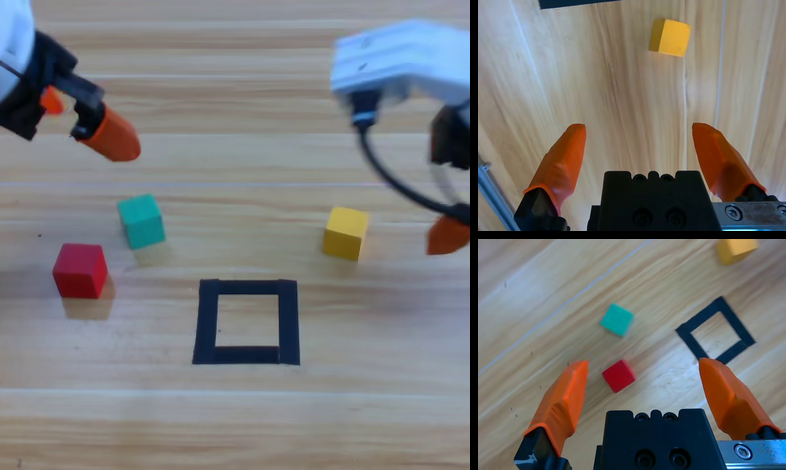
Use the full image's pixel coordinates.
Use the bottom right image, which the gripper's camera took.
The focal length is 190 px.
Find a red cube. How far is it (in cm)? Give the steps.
Location: (618, 375)
Edge pixels: (608, 383), (630, 368)
Apparent span = √((630 − 608)² + (383 − 368)²) = 27 px
Physical span ≈ 4.3 cm
Depth = focal length × physical span / apparent span = 190 × 4.3 / 27 = 30.3 cm
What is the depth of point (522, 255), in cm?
34.0
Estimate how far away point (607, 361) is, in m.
0.339
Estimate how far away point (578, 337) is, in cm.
34.0
